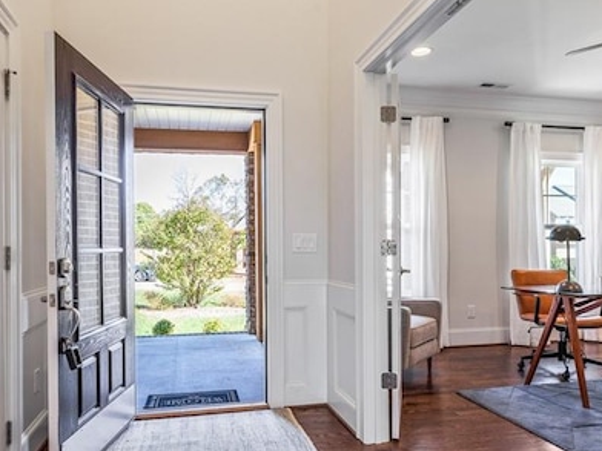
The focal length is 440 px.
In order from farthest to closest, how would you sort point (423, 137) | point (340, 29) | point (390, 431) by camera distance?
point (423, 137)
point (340, 29)
point (390, 431)

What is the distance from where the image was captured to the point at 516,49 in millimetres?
3852

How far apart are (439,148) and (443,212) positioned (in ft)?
2.26

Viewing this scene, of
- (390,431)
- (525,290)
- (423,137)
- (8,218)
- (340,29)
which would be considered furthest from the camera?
(423,137)

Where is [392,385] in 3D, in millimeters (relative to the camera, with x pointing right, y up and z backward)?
(505, -898, -2445)

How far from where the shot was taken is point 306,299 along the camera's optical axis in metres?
3.03

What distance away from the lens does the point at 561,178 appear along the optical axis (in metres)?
5.32

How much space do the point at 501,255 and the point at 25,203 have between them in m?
4.63

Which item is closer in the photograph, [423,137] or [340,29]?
[340,29]

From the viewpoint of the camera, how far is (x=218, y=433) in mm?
2521

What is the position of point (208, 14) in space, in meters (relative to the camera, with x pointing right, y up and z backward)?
(-0.63, 1.42, -2.98)

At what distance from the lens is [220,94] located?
9.69ft

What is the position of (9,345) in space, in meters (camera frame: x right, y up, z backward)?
(-1.33, -0.55, -1.92)

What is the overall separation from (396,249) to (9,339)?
1.99 m

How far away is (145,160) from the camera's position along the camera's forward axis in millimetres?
6259

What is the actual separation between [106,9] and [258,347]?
358 centimetres

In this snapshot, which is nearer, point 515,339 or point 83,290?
point 83,290

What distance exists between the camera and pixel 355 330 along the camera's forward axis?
2.52m

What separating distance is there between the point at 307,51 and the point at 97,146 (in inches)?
63.0

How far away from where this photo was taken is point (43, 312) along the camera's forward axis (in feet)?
7.76

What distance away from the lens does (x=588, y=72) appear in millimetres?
4392

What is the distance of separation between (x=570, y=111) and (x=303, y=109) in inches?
149

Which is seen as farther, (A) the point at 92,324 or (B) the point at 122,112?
(B) the point at 122,112
